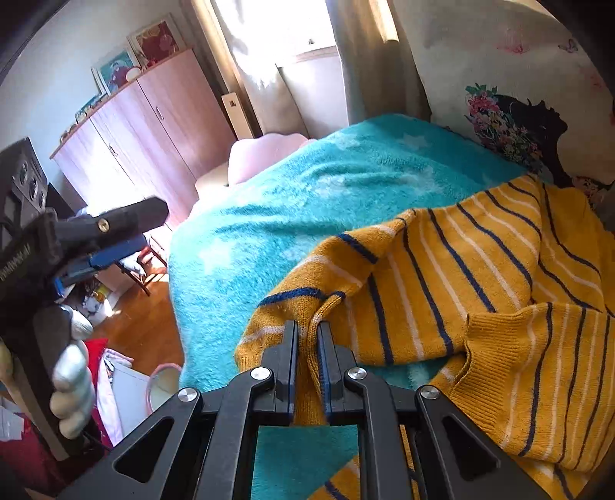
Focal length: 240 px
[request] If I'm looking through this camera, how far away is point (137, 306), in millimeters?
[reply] That's 1497 mm.
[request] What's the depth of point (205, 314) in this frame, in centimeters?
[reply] About 21.6 cm from the camera.
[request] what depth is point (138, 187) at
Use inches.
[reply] The camera is 48.7 in from point (138, 187).
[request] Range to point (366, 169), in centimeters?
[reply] 28.1 cm or so.
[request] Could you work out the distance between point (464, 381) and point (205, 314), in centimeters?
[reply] About 22.4 cm, straight-line.
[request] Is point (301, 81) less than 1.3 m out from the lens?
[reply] Yes
